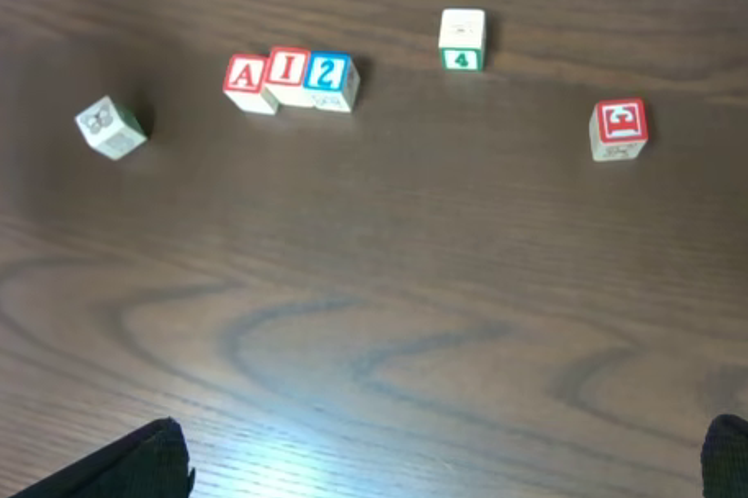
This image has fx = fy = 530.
To point straight at the red-faced cube at (243, 81), the robot's hand shifts in its camera picture up.
The sideways correction needed to align the end effector with the blue-marked cube at (331, 84) is 3.0 inches to the left.
The axial distance from the jaws to the red-faced cube at (243, 81) is 13.0 inches.
The approach depth from the fingertips to the blue-marked cube at (331, 84) is about 12.6 inches.
The off-center distance of the red-faced cube at (243, 81) from the gripper centerline is 5.6 inches to the left.
